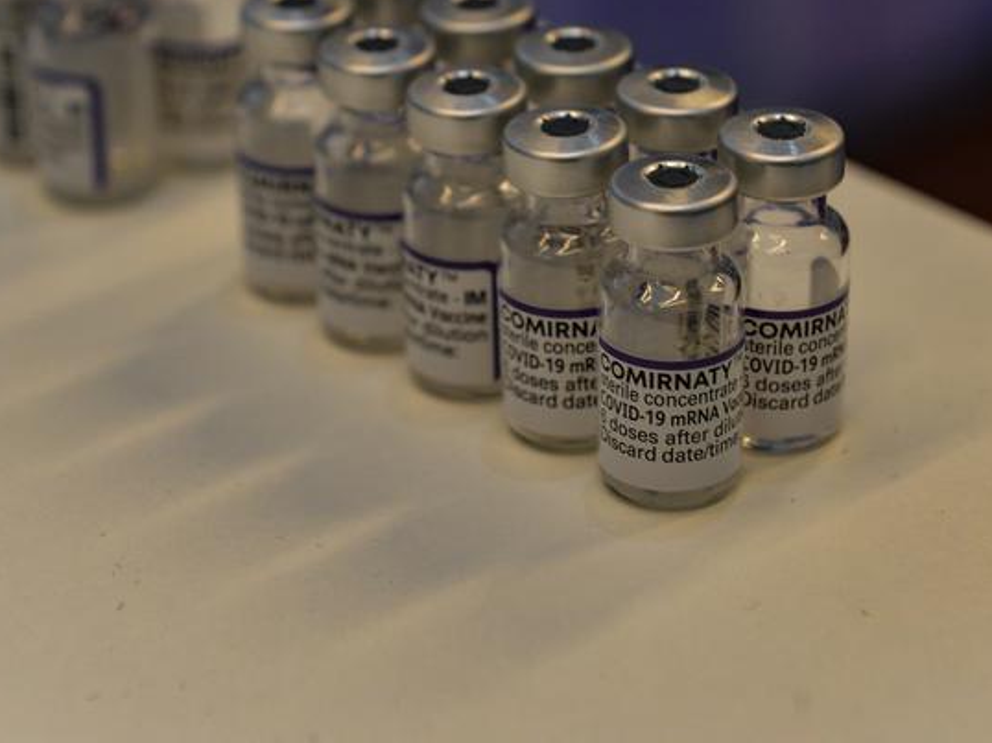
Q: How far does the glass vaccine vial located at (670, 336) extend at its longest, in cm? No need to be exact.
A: approx. 4 cm
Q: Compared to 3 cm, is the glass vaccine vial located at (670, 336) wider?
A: no
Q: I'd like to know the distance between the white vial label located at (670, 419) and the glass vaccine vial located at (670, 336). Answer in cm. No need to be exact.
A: approx. 1 cm
